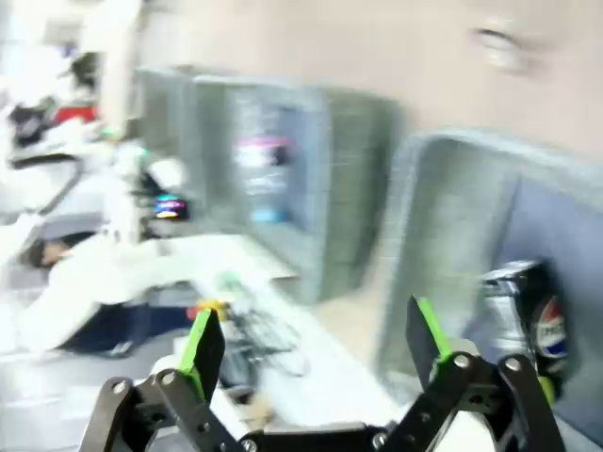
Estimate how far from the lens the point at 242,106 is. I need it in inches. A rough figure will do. 19
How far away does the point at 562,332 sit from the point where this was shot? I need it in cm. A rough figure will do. 19
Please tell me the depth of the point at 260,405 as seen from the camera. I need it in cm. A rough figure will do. 96
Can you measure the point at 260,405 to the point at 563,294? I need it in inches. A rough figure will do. 38
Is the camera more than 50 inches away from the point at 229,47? no
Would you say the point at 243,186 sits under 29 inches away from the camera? yes
